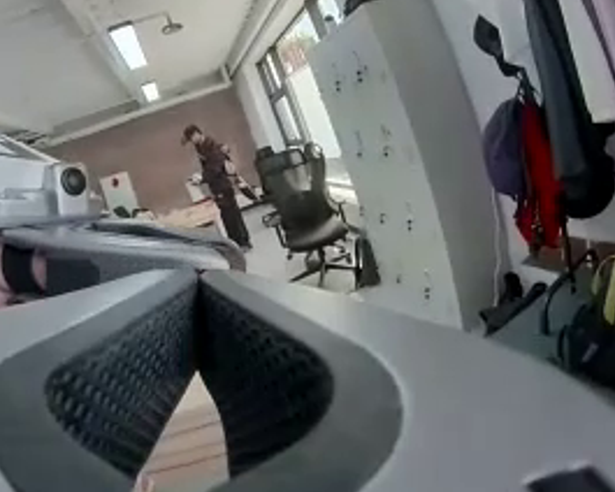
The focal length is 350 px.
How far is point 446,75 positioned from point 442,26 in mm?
273

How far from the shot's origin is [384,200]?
7.572 feet

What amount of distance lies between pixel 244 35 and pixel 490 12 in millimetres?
3649

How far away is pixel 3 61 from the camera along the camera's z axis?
2.098 m

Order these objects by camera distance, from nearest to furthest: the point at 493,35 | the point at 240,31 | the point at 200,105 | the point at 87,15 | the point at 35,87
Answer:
1. the point at 493,35
2. the point at 87,15
3. the point at 35,87
4. the point at 240,31
5. the point at 200,105

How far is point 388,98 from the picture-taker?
5.821 ft

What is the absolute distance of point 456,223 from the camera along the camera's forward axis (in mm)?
1959

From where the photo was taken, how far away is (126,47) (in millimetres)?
2326

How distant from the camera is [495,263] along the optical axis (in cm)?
209.8

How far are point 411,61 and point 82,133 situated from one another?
16.454ft

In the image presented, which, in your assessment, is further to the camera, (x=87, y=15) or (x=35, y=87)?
(x=35, y=87)

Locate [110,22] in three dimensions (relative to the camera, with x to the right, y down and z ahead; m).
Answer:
(-1.656, -1.842, 2.243)

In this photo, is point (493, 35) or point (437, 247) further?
point (437, 247)

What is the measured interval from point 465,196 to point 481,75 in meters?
0.632

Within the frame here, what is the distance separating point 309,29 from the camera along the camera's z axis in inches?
130.19

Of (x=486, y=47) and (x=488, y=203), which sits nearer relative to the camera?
(x=486, y=47)

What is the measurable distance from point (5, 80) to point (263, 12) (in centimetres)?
299.1

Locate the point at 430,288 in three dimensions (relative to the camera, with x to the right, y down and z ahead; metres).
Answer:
(0.734, 0.276, 2.275)

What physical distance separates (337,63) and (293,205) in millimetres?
1482

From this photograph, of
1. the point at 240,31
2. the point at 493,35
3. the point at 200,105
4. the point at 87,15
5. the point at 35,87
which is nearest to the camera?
the point at 493,35

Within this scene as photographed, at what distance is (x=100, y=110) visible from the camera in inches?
186.82

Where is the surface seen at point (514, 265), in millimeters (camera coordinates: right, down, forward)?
(1183, 174, 2099)

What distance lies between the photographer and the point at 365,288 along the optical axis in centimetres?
295.3
